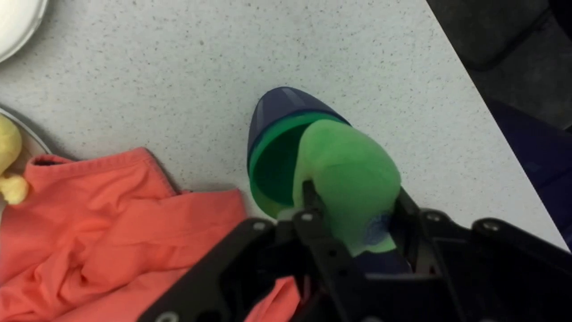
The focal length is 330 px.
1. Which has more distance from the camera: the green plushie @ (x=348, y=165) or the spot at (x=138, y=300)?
the spot at (x=138, y=300)
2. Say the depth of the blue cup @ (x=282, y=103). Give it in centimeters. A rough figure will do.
22 centimeters
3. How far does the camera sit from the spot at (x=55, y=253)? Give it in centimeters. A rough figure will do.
27 centimeters
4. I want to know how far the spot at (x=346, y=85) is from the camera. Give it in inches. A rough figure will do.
11 inches
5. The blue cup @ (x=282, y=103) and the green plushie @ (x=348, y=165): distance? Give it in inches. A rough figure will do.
3 inches
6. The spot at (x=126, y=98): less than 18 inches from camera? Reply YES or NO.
YES
